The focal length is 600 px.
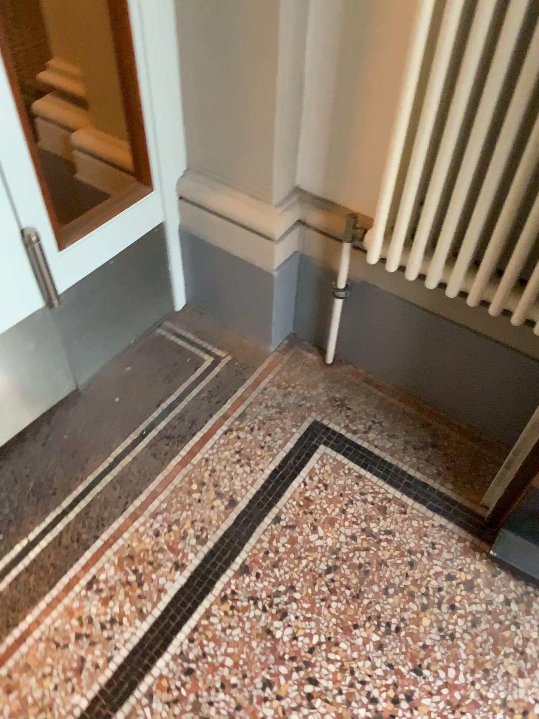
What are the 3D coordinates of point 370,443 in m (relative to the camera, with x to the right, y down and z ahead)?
(0.26, 0.23, 1.49)

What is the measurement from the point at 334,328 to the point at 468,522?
1.92ft

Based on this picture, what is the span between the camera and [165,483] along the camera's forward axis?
1400 millimetres

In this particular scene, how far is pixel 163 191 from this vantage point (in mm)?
1457

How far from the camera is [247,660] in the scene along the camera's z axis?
3.78ft

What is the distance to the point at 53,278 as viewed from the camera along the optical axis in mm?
1300

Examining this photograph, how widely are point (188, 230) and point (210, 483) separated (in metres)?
0.66

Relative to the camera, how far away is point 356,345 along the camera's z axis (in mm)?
1611

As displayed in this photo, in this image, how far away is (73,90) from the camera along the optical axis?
1.67 m

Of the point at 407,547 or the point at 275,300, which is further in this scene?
the point at 275,300

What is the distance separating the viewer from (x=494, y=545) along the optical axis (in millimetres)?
1279

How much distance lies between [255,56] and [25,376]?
858 mm

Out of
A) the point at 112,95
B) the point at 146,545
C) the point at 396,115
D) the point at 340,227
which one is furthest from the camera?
the point at 112,95

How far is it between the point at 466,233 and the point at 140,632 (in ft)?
3.31

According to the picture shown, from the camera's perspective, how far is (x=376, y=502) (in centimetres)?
138

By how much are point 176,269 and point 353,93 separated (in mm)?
688

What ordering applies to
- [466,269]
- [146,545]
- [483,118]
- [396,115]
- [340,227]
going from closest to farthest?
[483,118], [396,115], [466,269], [146,545], [340,227]

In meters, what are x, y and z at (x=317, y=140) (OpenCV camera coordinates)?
(0.11, -0.48, 1.35)

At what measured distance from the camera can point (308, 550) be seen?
51.2 inches

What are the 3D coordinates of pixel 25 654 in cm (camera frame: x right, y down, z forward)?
(-47, 58, 115)

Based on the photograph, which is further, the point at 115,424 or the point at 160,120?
the point at 115,424

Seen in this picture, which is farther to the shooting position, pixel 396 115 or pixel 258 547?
pixel 258 547

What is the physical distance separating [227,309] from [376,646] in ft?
3.04
